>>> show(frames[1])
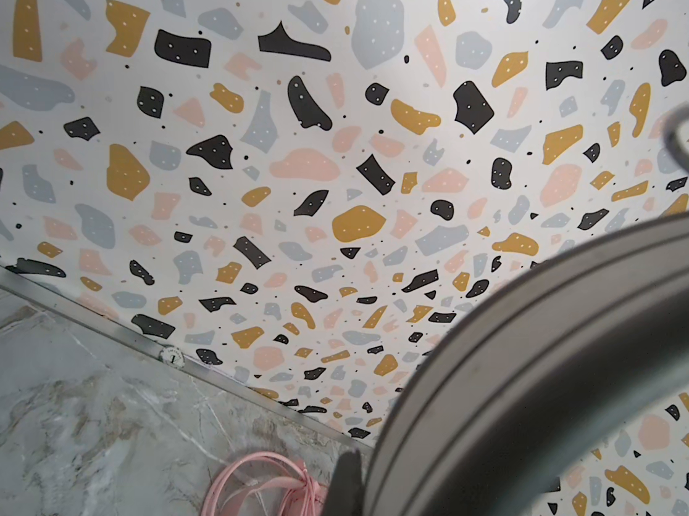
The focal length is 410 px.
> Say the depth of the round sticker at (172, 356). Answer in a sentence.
From the lens, the round sticker at (172, 356) is about 638 mm away.
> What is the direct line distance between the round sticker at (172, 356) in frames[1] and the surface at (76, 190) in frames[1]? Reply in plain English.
Straight-line distance, the round sticker at (172, 356) in frames[1] to the surface at (76, 190) in frames[1]: 271 mm.
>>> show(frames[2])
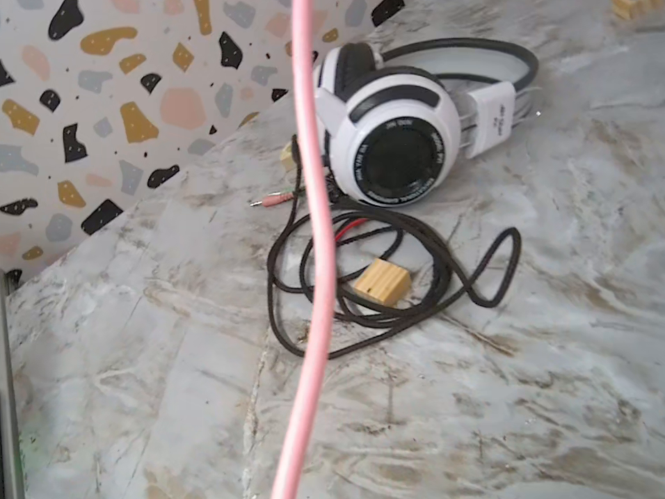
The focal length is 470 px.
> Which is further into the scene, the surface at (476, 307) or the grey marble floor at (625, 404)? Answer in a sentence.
Of the surface at (476, 307) and the grey marble floor at (625, 404), the one farther from the camera is the surface at (476, 307).
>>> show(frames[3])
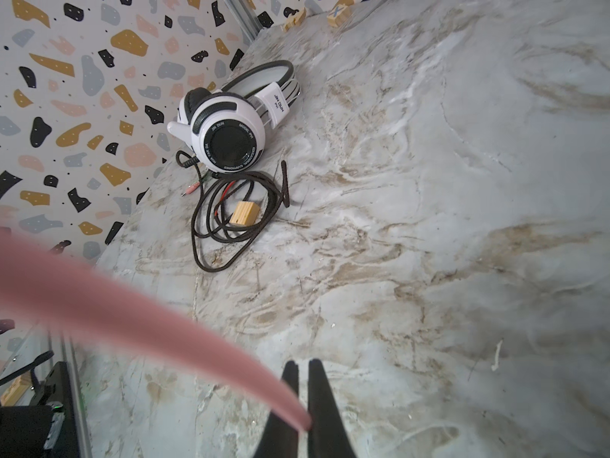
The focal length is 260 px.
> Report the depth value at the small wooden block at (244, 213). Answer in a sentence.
The range from the camera to the small wooden block at (244, 213) is 320 mm.
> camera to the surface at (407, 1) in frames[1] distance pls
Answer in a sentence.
From where the picture was taken, the surface at (407, 1) in frames[1] is about 350 mm away.
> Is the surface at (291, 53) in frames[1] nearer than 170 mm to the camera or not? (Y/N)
N
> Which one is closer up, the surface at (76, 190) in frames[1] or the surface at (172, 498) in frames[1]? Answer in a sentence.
For the surface at (76, 190) in frames[1] versus the surface at (172, 498) in frames[1], closer to the camera is the surface at (76, 190) in frames[1].
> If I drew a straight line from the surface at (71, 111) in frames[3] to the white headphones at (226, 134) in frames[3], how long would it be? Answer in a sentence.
Measured in 3D, the distance from the surface at (71, 111) in frames[3] to the white headphones at (226, 134) in frames[3] is 400 mm.
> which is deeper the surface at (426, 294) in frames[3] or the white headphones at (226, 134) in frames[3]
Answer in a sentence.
Looking at the surface at (426, 294) in frames[3] and the white headphones at (226, 134) in frames[3], the one further back is the white headphones at (226, 134) in frames[3].
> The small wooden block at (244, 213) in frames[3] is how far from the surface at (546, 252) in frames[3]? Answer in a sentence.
The 3D distance between the surface at (546, 252) in frames[3] and the small wooden block at (244, 213) in frames[3] comes to 279 mm.
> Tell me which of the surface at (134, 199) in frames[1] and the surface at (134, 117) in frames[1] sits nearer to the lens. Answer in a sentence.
Measured from the camera, the closer of the surface at (134, 199) in frames[1] and the surface at (134, 117) in frames[1] is the surface at (134, 117) in frames[1].
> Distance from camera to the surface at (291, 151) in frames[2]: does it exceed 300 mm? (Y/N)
Y
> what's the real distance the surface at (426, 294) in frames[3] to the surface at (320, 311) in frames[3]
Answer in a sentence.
The vector from the surface at (426, 294) in frames[3] to the surface at (320, 311) in frames[3] has a length of 88 mm.
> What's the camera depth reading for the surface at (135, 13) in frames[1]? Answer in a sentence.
Judging by eye, the surface at (135, 13) in frames[1] is 346 mm from the camera.
